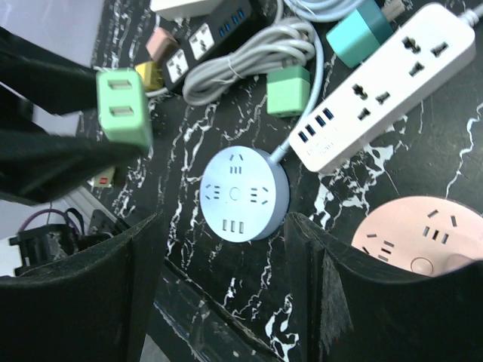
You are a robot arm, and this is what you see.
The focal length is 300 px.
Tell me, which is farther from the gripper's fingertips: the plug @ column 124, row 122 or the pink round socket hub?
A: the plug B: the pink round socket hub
B

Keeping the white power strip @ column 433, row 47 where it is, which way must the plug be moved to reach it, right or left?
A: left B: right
B

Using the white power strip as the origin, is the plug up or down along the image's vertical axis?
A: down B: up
A

